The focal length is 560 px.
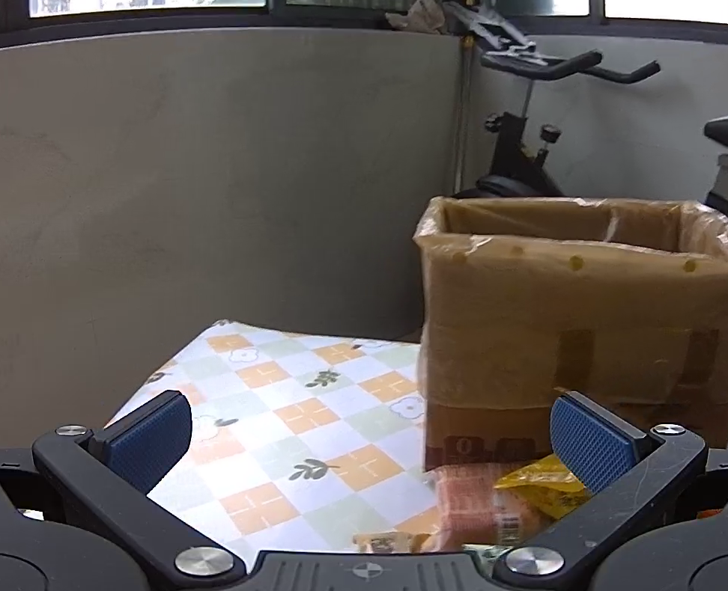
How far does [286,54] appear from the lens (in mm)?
1309

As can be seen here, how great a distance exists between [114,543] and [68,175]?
1.185m

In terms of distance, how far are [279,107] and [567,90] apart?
0.829 m

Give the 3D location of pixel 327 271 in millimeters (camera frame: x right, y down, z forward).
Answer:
(-103, -69, 1591)

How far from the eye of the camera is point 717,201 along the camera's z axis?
1.000m

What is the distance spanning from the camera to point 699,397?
0.408 meters

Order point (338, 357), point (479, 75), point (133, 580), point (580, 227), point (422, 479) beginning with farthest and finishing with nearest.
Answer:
1. point (479, 75)
2. point (338, 357)
3. point (580, 227)
4. point (422, 479)
5. point (133, 580)

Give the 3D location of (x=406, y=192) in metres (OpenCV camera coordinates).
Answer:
(0.130, -0.317, 1.706)

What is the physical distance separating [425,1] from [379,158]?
555mm

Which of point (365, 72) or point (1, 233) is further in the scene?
point (365, 72)

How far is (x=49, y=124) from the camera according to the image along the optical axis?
3.253 ft

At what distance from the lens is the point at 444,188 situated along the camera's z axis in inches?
71.04

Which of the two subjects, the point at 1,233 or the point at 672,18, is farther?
the point at 672,18

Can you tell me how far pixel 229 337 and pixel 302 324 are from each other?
800 millimetres

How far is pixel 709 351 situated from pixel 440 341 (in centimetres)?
22.5

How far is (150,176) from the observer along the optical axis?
3.858 feet

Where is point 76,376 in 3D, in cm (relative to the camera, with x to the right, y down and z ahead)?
(-67.3, 19.8, 118.4)

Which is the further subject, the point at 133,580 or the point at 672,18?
the point at 672,18

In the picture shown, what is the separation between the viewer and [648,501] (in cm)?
7.2

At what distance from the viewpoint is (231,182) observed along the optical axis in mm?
1314

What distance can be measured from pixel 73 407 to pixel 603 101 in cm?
160.7

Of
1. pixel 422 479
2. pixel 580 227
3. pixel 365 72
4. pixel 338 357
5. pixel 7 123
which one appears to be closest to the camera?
pixel 422 479

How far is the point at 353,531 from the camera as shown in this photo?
43.7 centimetres
